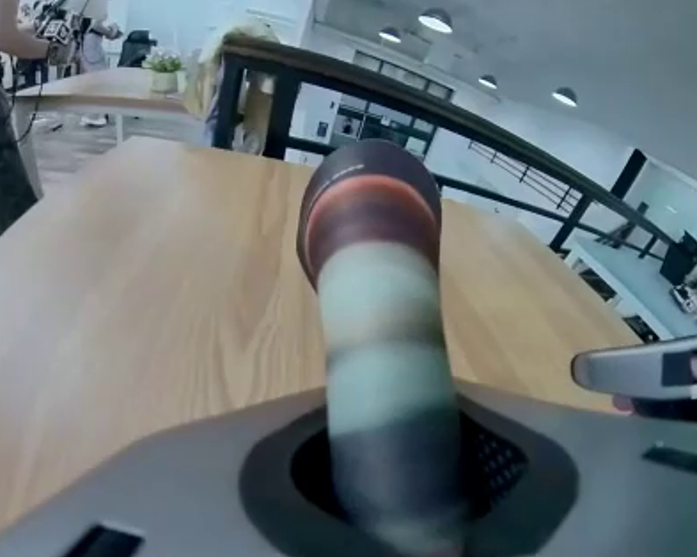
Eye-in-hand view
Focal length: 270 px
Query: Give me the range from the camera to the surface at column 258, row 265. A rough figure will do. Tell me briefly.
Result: The surface at column 258, row 265 sits about 330 mm away.
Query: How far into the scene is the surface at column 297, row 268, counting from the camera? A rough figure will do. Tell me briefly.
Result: Depth: 343 mm.
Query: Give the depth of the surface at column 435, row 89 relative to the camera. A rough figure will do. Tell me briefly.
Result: Maybe 5886 mm.
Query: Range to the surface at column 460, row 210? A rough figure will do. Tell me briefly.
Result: Approximately 706 mm.
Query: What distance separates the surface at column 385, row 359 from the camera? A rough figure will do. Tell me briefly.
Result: 80 mm, roughly.
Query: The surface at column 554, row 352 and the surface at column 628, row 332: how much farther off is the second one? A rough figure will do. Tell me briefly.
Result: Roughly 96 mm farther from the camera.
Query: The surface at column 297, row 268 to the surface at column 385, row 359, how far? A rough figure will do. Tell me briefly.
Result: Close to 277 mm.
